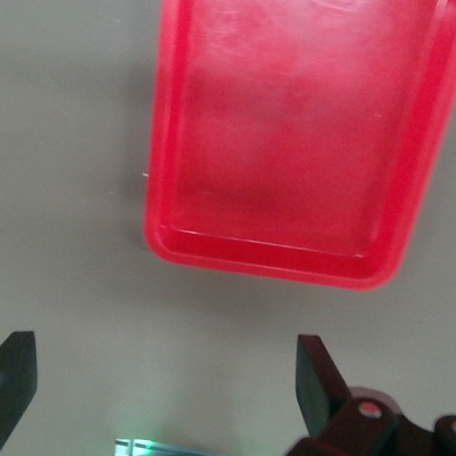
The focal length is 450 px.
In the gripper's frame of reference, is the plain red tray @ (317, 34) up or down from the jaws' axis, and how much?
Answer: up: 166 mm
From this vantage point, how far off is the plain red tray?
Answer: roughly 402 mm
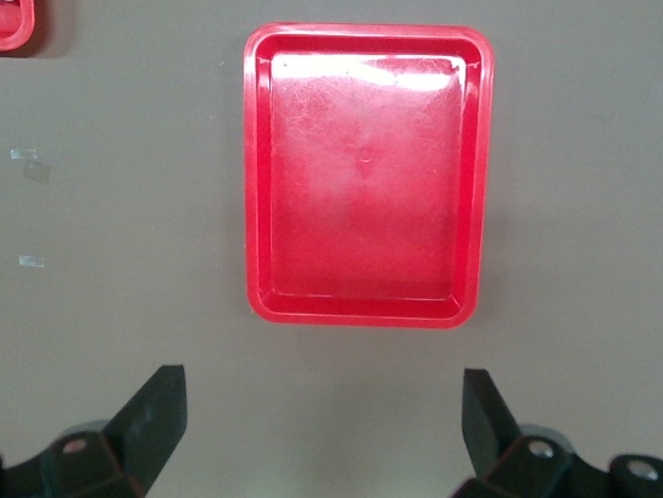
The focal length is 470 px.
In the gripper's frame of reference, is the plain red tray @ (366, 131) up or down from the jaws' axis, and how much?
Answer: up: 102 mm
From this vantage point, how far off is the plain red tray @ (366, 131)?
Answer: roughly 534 mm
